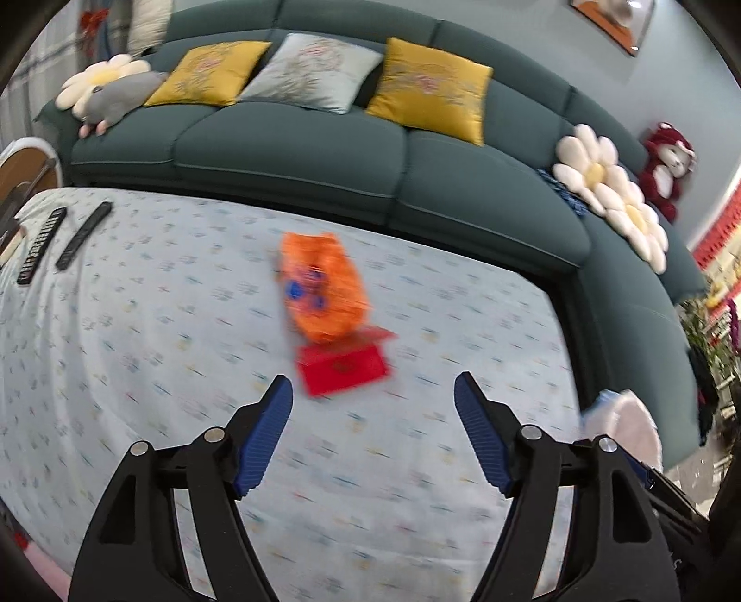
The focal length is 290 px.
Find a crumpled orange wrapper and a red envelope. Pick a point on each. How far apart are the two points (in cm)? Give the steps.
Crumpled orange wrapper: pixel (324, 287), depth ≈ 31.6 cm
Red envelope: pixel (343, 366), depth ≈ 28.0 cm
Difference across the image ≈ 8.4 cm
Depth difference = 31.6 - 28.0 = 3.6 cm
Distance = sqrt(difference across the image^2 + depth difference^2) = sqrt(8.4^2 + 3.6^2) = 9.1 cm
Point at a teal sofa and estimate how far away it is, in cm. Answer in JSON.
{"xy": [324, 153], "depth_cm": 67.0}
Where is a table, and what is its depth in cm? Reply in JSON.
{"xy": [139, 334], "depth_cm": 23.6}
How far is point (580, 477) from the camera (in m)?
0.060
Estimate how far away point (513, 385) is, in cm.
31.1
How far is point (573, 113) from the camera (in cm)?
89.9
